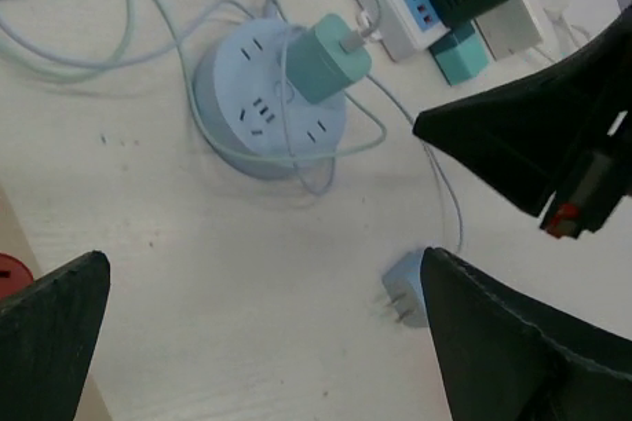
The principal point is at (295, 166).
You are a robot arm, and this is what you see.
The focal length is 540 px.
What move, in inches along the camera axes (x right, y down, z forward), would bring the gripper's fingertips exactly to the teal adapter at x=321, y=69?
(0.9, -3.3, 6.8)

